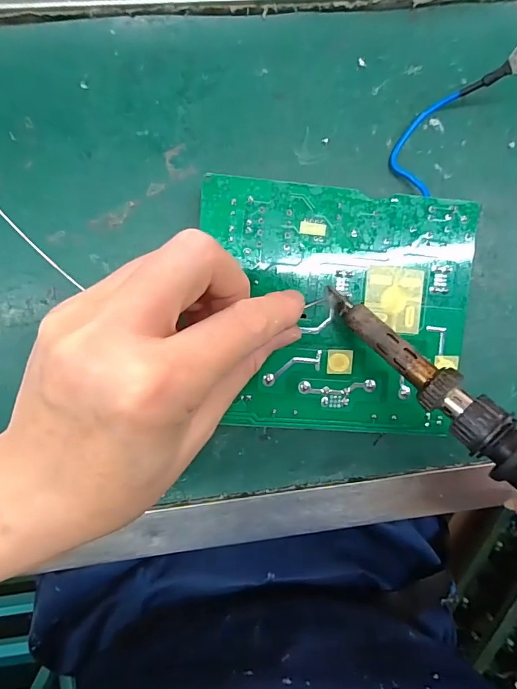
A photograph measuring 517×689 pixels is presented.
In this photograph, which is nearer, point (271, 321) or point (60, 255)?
point (271, 321)

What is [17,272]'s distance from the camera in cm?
20.3

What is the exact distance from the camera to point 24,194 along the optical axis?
201mm

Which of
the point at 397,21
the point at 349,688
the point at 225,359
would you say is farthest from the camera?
the point at 397,21

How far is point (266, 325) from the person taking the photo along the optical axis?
143 mm

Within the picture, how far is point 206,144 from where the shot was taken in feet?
0.682

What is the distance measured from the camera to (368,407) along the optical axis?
203 mm

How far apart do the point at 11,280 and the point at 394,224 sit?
18.5 cm

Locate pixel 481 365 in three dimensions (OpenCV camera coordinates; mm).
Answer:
(121, 11, 226)

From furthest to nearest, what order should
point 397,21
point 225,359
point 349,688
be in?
1. point 397,21
2. point 349,688
3. point 225,359

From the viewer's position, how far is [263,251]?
19.1cm

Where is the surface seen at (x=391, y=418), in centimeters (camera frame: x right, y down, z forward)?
(6.5, 3.6, 20.5)

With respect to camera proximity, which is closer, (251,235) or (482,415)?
(482,415)

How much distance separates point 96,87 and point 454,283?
0.644 feet

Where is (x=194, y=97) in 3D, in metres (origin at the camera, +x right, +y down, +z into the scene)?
(-0.032, -0.122, 0.206)

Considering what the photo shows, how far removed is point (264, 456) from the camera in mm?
222

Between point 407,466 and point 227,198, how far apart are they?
16.9cm

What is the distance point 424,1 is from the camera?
20.7 cm

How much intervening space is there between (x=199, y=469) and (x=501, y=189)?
0.218 meters

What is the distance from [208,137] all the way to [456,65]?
0.134 m

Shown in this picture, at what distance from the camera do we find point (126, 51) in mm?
200

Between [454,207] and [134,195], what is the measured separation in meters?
0.153
